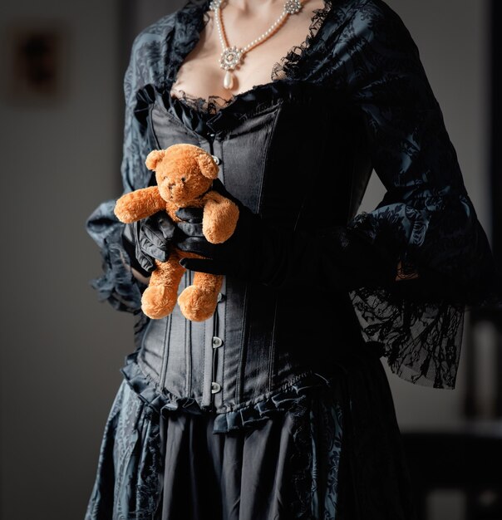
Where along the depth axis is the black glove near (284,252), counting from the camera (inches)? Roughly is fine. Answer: 47 inches
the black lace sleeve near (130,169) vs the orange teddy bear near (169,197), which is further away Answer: the black lace sleeve
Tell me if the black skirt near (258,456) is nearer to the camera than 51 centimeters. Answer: nope
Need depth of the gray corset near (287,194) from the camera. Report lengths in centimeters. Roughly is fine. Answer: 127 centimeters
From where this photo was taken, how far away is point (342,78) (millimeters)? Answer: 1271 millimeters
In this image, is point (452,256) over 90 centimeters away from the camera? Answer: yep
